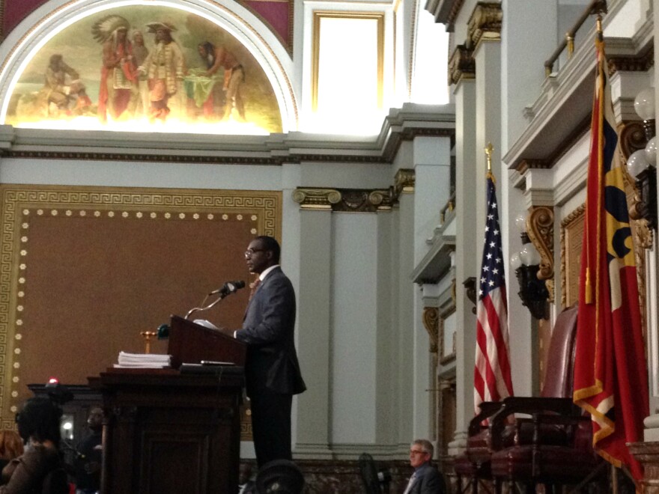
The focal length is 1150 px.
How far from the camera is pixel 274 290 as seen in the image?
621 cm

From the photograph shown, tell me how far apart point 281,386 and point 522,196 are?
3599 millimetres

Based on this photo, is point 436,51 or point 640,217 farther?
point 436,51

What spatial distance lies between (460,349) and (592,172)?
4.09m

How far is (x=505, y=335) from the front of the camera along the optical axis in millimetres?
8359

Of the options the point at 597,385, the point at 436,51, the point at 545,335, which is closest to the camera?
the point at 597,385

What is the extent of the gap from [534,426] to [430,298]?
8.73 metres

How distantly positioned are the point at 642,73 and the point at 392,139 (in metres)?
9.04

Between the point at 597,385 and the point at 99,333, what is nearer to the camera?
the point at 597,385

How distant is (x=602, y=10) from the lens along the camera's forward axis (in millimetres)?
7621

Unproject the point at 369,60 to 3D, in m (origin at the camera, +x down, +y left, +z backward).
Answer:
(-2.78, -0.60, -17.05)

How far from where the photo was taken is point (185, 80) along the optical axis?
1686 cm

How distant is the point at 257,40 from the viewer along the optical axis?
1703 cm

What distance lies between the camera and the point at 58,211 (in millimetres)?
16438

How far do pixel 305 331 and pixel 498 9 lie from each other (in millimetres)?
7812

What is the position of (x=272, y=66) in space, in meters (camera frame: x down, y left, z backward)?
(-2.68, 0.85, -17.00)

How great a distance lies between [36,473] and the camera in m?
4.40

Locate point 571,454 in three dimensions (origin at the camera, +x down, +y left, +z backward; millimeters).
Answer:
(1113, -1298, -6145)

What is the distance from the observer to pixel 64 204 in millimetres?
16469

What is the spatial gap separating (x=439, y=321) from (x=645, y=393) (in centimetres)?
929

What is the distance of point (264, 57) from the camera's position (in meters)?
17.0

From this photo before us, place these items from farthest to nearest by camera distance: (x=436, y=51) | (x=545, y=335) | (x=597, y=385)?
(x=436, y=51) > (x=545, y=335) > (x=597, y=385)

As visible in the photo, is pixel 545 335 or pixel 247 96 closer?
pixel 545 335
